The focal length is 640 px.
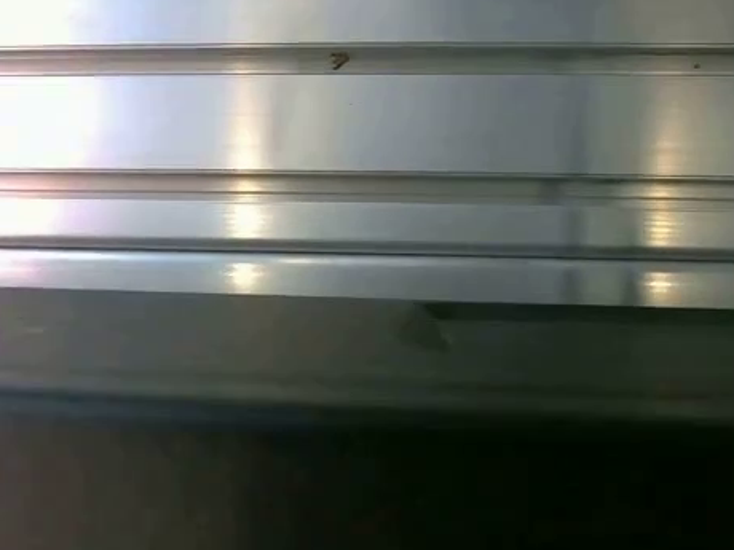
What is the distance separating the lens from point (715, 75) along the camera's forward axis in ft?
0.69

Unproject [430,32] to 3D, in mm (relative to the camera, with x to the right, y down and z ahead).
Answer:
(21, -80, 211)

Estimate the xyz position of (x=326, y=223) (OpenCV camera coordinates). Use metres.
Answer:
(-0.015, -0.018, 0.229)

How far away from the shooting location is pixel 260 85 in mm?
223

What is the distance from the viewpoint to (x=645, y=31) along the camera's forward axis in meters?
0.20

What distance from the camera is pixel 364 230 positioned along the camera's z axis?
0.746ft

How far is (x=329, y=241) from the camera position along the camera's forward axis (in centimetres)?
22.8

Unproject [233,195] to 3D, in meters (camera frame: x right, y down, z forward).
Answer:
(-0.048, -0.029, 0.231)

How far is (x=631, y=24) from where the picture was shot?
8.06 inches

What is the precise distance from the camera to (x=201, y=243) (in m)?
0.23

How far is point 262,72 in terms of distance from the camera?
22.3 centimetres

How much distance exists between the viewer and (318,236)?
0.751 ft
